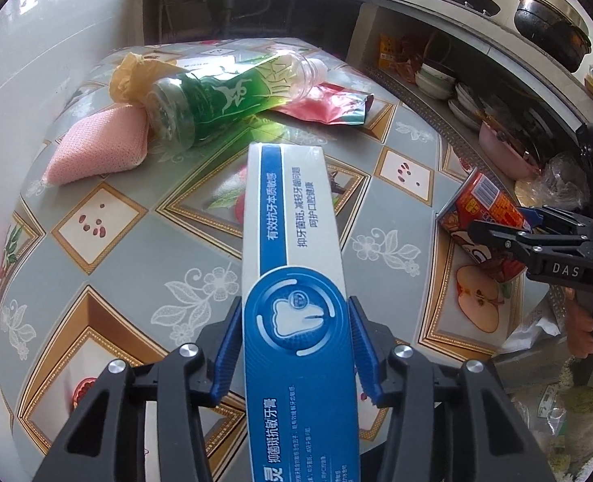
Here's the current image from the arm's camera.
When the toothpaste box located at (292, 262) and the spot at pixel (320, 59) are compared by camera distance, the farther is the spot at pixel (320, 59).
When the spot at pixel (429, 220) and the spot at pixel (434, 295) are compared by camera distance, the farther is the spot at pixel (429, 220).
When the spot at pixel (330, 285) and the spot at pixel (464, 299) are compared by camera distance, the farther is the spot at pixel (464, 299).
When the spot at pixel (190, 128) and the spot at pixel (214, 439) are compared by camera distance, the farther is the spot at pixel (190, 128).
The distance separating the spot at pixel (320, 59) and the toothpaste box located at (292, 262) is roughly 495 mm.
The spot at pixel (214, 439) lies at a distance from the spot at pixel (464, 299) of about 201 mm.
